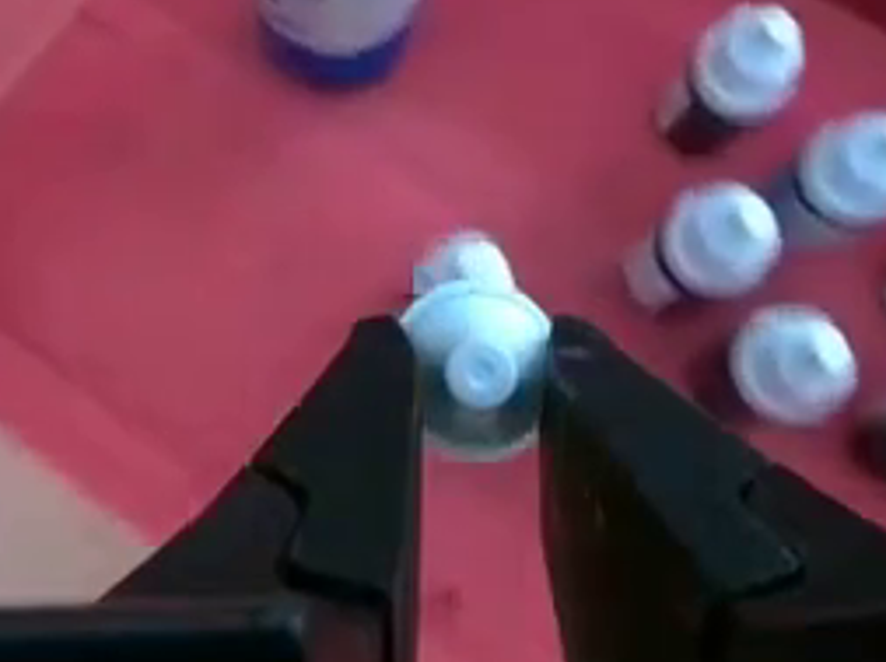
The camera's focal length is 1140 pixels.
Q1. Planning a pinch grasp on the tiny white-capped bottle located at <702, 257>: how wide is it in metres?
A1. 0.020

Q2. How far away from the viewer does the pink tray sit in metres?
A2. 0.241

